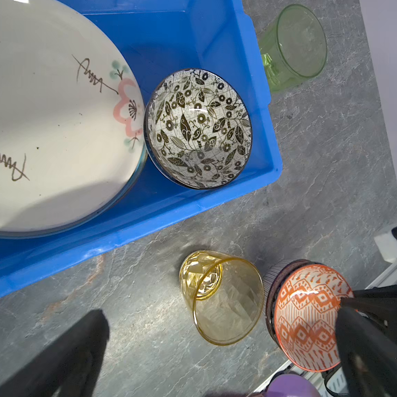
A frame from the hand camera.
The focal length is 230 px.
- how far to the leafy bowl at pixel 200,131 from gripper tips in each direction
Measure in millimetres.
- 17 millimetres left, 19 millimetres up and 233 millimetres forward
- What is the separation between the fingertips and the cream plate at pixel 23,113 (millimetres)?
- 245 millimetres
